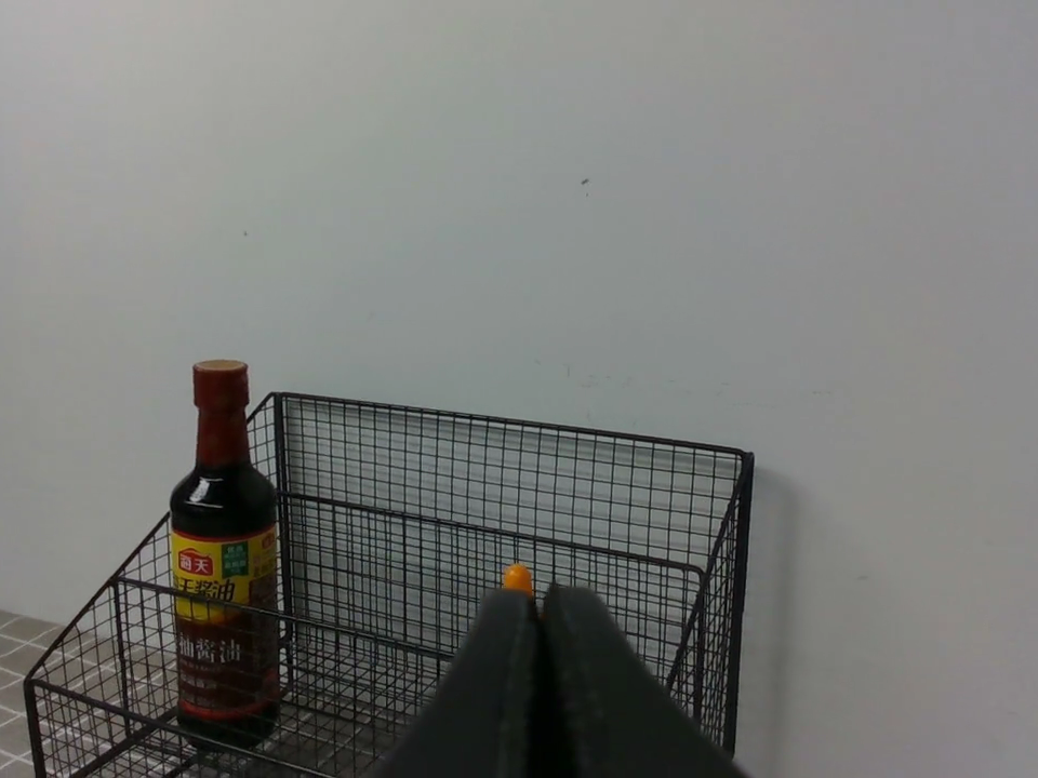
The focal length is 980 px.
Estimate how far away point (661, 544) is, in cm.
65.5
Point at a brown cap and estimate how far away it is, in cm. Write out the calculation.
Pixel: (222, 374)
Edges: (194, 385), (247, 385)
Size in pixels = 247 - 194 = 53 px
True size ~ 3.3 cm
Distance from the camera = focal length * true size / size in pixels = 980 * 3.3 / 53 = 61.0 cm
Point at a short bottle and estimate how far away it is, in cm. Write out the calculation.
Pixel: (222, 495)
Edges: (171, 555), (277, 553)
Size in pixels = sqrt((277 - 171)**2 + (555 - 553)**2) = 106 px
True size ~ 6.8 cm
Distance from the camera = focal length * true size / size in pixels = 980 * 6.8 / 106 = 62.9 cm
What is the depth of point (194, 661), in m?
0.662
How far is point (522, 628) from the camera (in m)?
0.102
